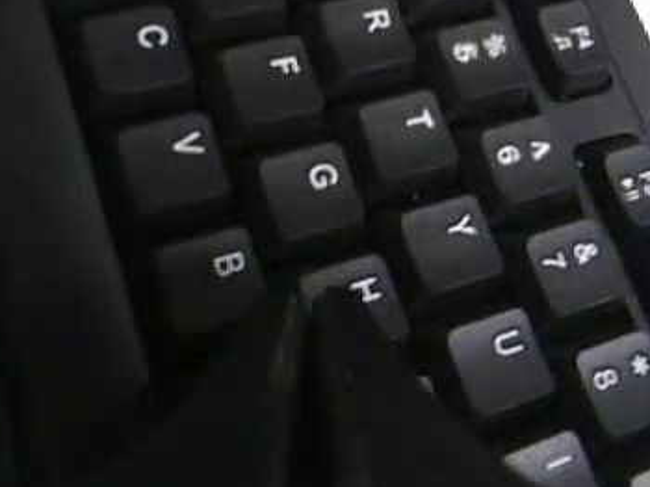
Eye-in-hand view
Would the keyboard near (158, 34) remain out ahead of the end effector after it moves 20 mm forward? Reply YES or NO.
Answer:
YES
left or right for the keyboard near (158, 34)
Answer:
left
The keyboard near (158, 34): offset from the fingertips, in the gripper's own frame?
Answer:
22 mm to the left, 40 mm up, 39 mm forward
